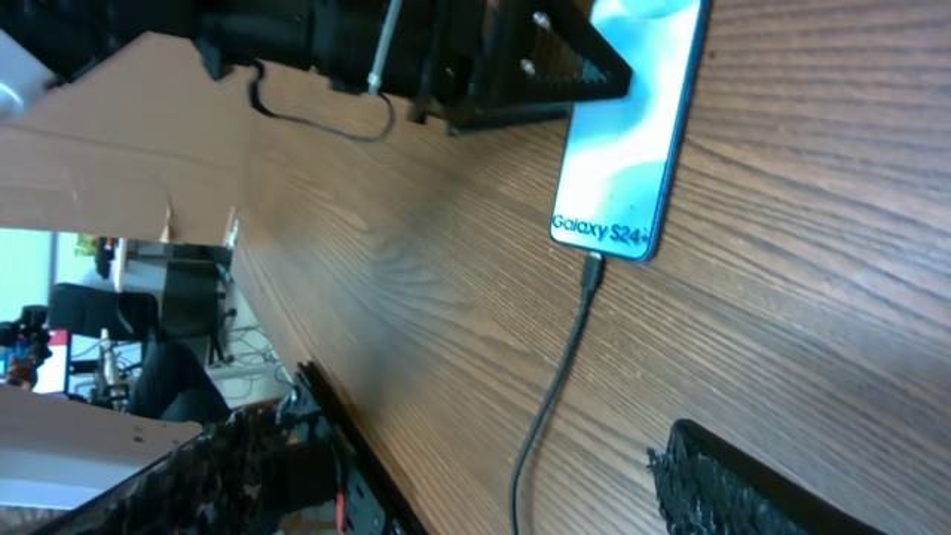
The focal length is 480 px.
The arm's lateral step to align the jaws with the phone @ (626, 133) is 9 cm to the right.
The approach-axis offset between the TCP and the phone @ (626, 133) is 22 cm.
